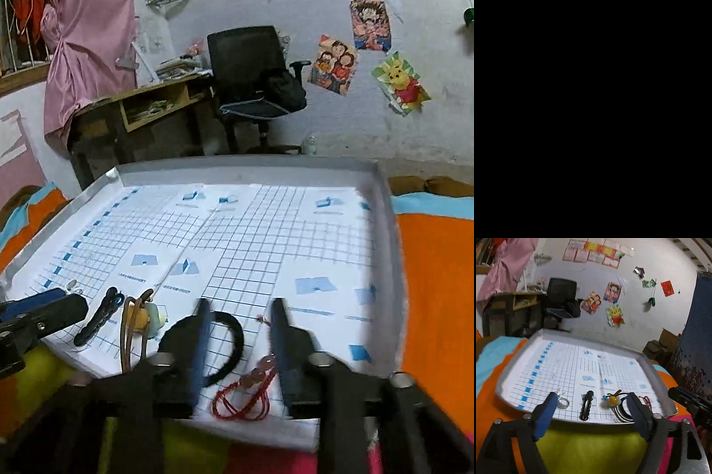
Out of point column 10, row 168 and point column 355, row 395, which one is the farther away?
Point column 10, row 168.
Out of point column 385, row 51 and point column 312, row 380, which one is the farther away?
Point column 385, row 51.
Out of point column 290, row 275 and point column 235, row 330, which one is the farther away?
Point column 290, row 275.
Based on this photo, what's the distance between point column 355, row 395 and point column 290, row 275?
Approx. 13.0 cm.
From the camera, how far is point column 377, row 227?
Approx. 20.7 cm.
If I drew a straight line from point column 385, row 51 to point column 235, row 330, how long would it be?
Approx. 193.8 cm.
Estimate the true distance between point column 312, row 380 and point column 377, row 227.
Approx. 16.9 cm.
